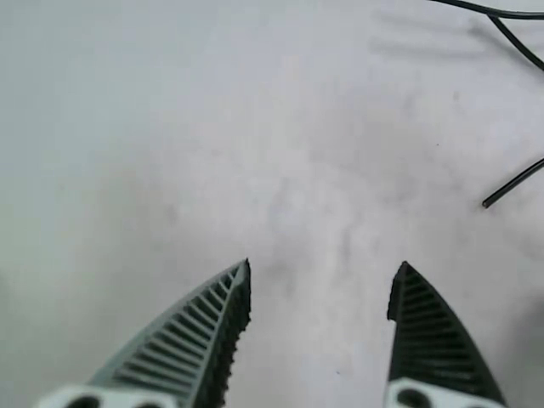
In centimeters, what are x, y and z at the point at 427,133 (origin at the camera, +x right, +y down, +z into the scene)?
(7.5, -3.0, 17.8)

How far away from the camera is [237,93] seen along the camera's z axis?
199mm

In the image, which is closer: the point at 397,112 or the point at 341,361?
the point at 341,361

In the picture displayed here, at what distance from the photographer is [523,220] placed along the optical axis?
0.161m

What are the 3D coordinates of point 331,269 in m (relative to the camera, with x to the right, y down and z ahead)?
(0.029, 0.030, 0.167)

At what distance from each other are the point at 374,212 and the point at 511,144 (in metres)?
0.067

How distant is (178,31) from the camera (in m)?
0.216

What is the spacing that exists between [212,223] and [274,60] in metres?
0.090

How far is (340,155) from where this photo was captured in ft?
0.593

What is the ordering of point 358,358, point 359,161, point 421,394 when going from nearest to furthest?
point 421,394, point 358,358, point 359,161

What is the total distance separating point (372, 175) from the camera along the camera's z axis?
176 millimetres

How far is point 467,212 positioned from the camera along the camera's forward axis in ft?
0.542

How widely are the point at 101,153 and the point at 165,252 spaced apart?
0.065 meters

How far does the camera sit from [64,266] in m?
0.185

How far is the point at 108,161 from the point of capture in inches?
7.84

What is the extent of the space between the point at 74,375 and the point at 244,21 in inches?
7.56

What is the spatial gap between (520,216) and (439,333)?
98 mm

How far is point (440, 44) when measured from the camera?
0.189m

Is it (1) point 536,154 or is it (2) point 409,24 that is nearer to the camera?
(1) point 536,154

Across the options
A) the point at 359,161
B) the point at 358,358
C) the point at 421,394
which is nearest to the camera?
the point at 421,394

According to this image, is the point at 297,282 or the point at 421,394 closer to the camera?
the point at 421,394

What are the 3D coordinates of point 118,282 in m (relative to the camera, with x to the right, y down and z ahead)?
(-0.067, 0.038, 0.179)

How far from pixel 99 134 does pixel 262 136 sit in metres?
0.087
